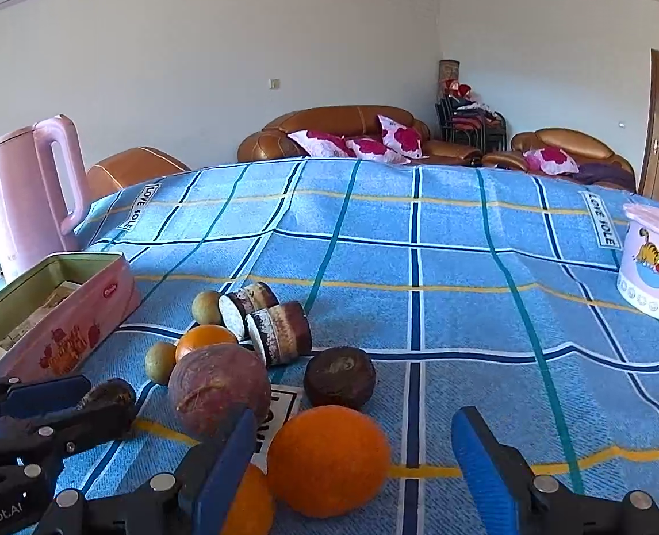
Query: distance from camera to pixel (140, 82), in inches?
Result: I'd say 74.3 in.
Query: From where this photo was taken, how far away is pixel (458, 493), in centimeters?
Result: It's about 11.7 cm away.
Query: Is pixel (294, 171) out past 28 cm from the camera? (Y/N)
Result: Y
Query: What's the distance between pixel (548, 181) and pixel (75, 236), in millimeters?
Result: Best guess: 668 mm.
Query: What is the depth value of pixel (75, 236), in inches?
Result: The camera is 17.3 in from pixel (75, 236).
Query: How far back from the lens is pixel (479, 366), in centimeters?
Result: Roughly 18.4 cm.
